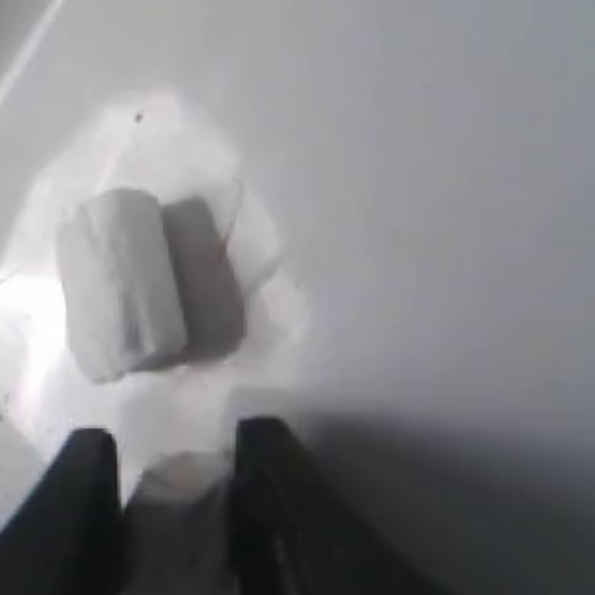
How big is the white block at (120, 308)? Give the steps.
True size ≈ 2.6 cm
Opposite edges: (97, 197), (134, 369)
Size in the image = sqrt((134 - 97)^2 + (369 - 197)^2) = 176 px
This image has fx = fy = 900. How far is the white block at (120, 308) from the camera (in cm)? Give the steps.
Depth = focal length * true size / size in the image = 900 * 2.6 / 176 = 13.3 cm
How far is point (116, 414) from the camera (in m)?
0.150
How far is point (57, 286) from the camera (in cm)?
15.8
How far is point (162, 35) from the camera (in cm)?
14.4
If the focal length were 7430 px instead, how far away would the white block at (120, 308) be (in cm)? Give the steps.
Depth = focal length * true size / size in the image = 7430 * 2.6 / 176 = 109.8 cm
